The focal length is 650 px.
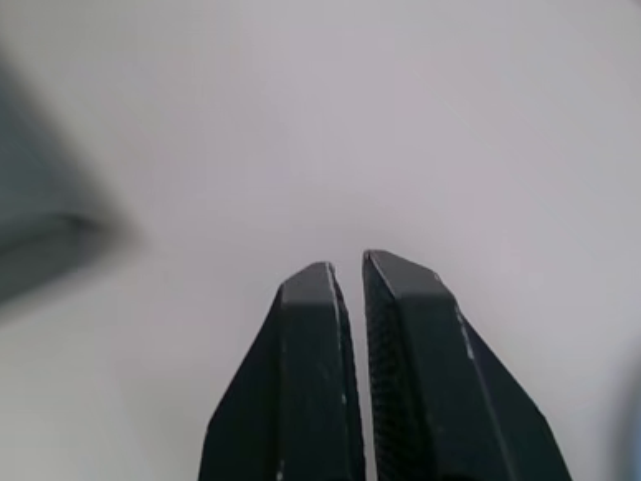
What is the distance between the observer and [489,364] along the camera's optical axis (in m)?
0.072

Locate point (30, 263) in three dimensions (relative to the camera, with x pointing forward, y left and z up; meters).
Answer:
(0.179, 0.082, -0.007)

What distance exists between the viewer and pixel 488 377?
0.229 ft

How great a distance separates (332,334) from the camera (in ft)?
0.235

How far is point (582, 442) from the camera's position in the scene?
207 millimetres

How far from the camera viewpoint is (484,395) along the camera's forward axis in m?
0.065

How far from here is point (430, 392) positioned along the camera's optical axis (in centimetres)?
6.5

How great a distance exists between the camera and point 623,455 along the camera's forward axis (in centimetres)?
20.8

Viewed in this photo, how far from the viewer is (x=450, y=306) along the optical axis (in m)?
0.075

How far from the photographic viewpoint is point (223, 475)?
62 millimetres
